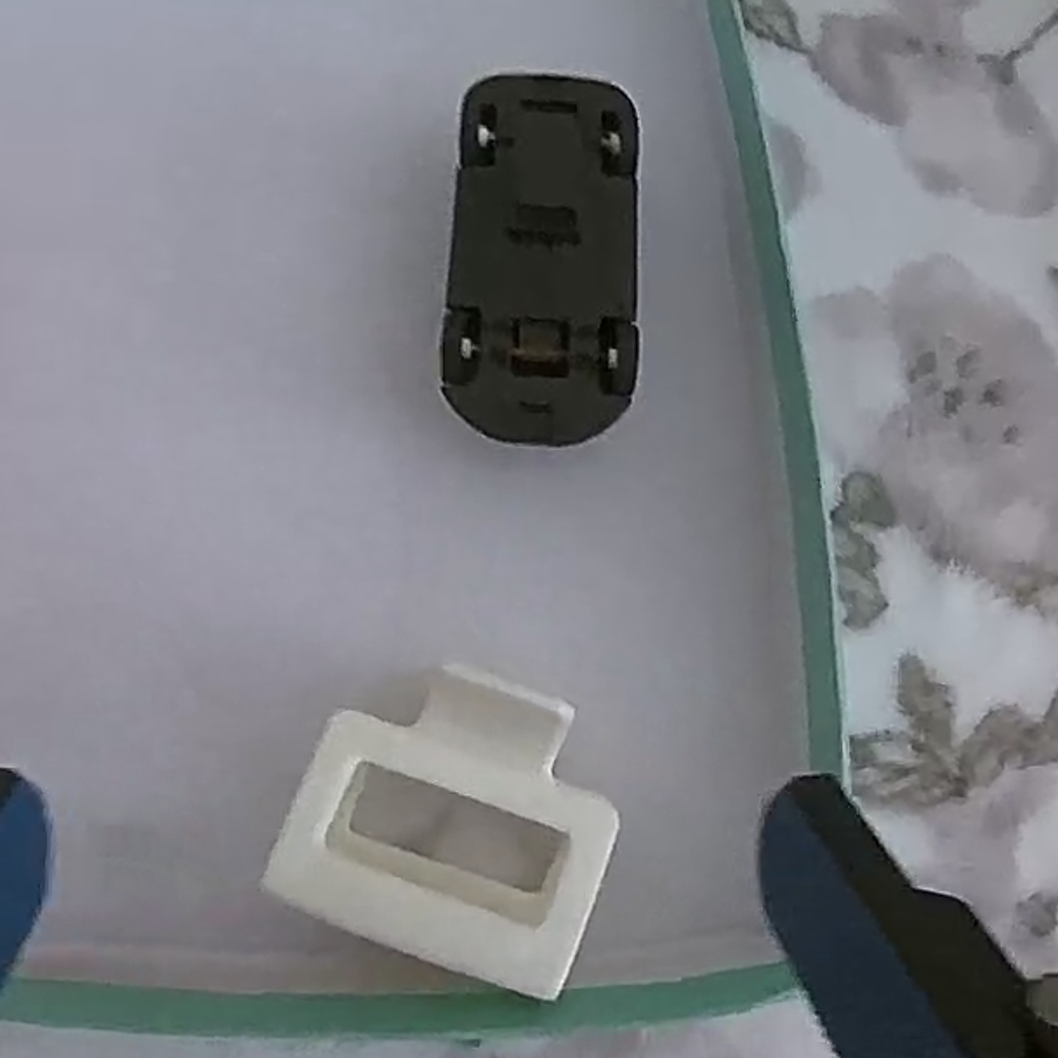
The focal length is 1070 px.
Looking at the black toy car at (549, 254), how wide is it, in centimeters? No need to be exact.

3 cm

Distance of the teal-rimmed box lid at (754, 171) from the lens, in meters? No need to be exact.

0.19 m

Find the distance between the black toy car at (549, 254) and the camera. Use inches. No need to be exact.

7 in

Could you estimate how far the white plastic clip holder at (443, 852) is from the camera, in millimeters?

171 mm

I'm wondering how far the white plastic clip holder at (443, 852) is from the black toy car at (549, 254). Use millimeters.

106 mm

